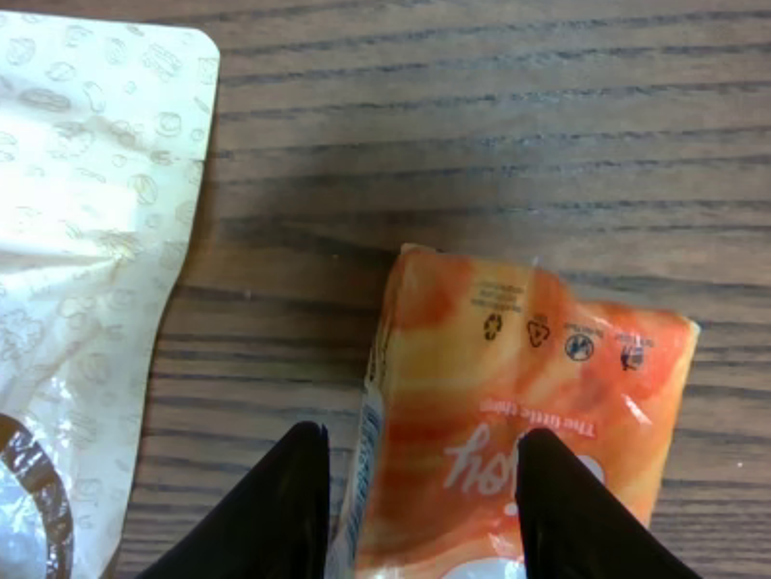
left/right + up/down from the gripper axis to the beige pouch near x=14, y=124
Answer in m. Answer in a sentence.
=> The in-plane displacement from the gripper axis to the beige pouch near x=14, y=124 amounts to 0.076 m left and 0.041 m up.
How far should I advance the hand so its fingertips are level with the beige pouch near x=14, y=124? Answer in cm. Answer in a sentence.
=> The along-axis distance from the fingertips to the beige pouch near x=14, y=124 works out to 3.8 cm.
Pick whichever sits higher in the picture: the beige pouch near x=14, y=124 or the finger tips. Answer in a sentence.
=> The beige pouch near x=14, y=124 is higher in the picture.
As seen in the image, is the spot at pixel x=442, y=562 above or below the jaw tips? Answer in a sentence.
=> In the image, the spot at pixel x=442, y=562 is below the jaw tips.
